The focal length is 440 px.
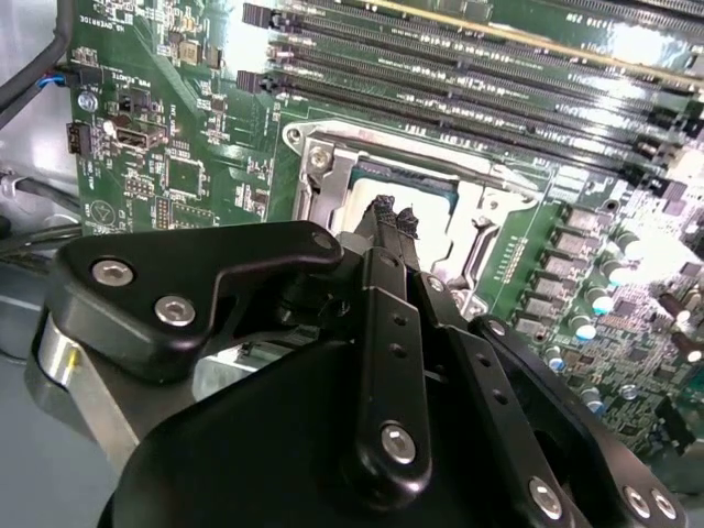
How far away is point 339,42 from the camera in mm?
152

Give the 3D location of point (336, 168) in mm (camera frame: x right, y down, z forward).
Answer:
(-5, -36, 170)

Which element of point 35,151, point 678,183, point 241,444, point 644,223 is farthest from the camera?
point 35,151

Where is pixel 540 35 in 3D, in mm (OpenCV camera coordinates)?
(63, -75, 144)

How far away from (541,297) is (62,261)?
17.1 cm

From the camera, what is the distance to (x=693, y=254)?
0.560 feet

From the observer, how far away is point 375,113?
162mm

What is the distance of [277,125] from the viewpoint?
17.2 centimetres

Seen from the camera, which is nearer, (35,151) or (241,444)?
(241,444)

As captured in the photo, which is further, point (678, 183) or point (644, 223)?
point (644, 223)

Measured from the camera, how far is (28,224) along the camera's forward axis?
234 mm

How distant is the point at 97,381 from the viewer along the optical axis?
0.221 feet

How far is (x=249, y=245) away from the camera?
9.7 cm

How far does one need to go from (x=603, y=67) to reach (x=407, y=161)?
72mm

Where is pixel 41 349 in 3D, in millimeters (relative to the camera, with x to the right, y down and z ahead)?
(-54, 15, 75)

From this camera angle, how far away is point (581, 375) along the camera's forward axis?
0.671ft

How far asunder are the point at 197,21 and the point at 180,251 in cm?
11.6

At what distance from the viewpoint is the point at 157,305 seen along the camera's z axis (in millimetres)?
71

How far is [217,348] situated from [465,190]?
113 mm

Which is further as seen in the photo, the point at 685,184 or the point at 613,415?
the point at 613,415

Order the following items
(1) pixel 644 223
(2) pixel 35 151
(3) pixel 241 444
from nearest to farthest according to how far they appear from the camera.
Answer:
(3) pixel 241 444
(1) pixel 644 223
(2) pixel 35 151

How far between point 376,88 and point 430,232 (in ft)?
0.192

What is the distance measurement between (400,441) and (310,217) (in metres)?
0.130
